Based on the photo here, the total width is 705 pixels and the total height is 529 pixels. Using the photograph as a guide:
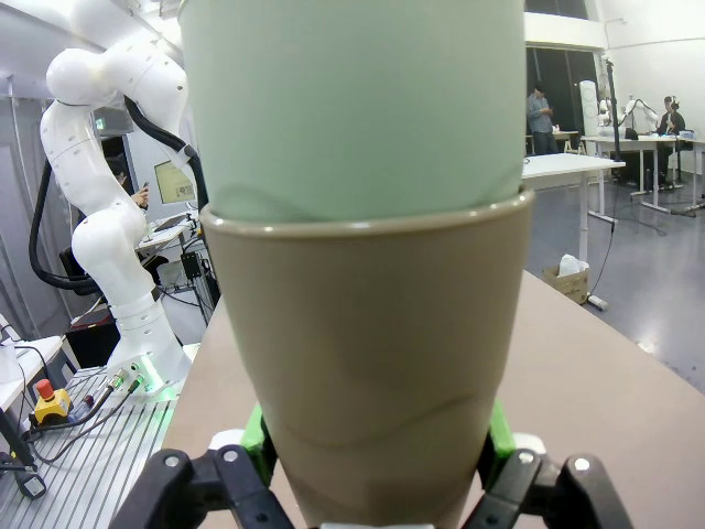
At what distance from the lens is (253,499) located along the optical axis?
0.260 feet

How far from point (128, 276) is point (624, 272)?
3171 mm

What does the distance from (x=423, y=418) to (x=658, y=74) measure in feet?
19.891

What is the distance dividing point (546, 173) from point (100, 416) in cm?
199.4

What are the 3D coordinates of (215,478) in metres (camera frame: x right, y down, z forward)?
(-0.035, 0.052, 0.088)

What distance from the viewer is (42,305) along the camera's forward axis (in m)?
3.434

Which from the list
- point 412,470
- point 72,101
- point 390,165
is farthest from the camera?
point 72,101

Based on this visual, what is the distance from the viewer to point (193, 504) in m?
0.085

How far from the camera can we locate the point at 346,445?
0.284 ft

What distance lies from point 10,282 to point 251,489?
4.240 meters

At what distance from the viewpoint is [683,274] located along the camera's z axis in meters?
2.306

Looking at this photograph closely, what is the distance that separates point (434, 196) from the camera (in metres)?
0.066

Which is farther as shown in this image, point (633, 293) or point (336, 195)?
point (633, 293)

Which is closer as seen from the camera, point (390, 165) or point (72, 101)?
point (390, 165)

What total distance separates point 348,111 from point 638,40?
6289mm

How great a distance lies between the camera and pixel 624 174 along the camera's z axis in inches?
178.81

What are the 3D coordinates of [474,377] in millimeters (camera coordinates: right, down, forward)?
(27, 23, 82)

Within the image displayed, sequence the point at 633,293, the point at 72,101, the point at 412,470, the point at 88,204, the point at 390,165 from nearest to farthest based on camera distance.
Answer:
the point at 390,165 < the point at 412,470 < the point at 72,101 < the point at 88,204 < the point at 633,293

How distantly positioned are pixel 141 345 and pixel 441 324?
837 mm

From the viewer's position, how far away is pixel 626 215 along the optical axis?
12.462ft

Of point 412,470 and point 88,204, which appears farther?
point 88,204

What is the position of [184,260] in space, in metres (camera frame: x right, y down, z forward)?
(-1.068, -0.093, 2.347)

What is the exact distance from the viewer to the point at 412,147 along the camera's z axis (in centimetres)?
6.0
